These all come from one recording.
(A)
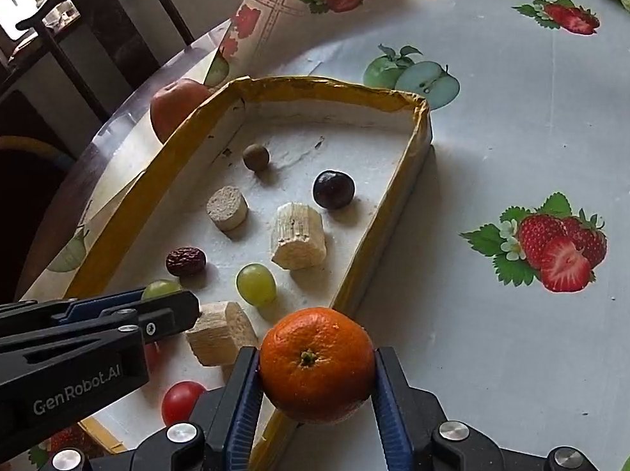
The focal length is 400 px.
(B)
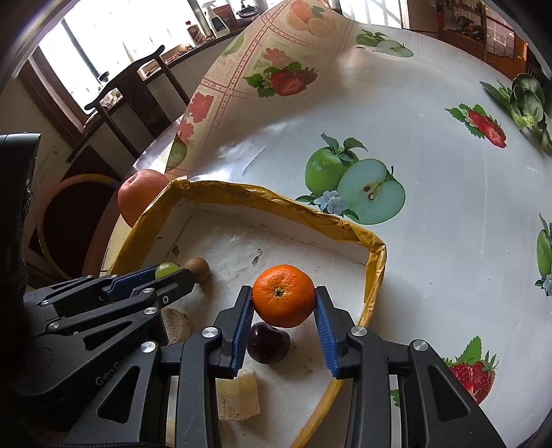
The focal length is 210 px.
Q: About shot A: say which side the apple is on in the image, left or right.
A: right
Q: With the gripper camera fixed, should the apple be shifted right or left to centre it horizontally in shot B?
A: left
